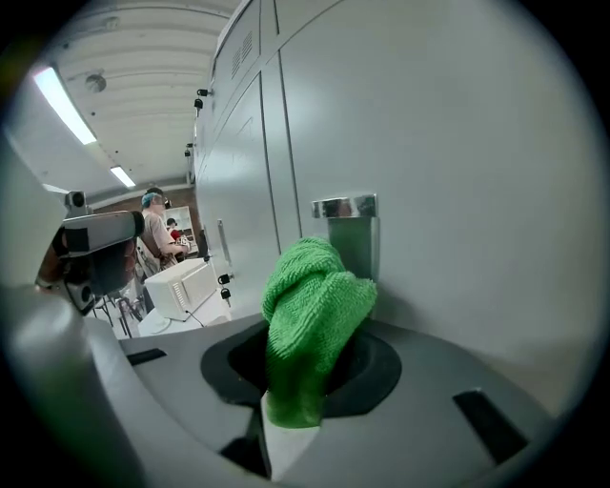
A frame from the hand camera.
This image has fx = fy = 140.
metal door handle (x, y): (347, 232)
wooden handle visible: NO
the cloth at (315, 319) camera distance: 2.4in
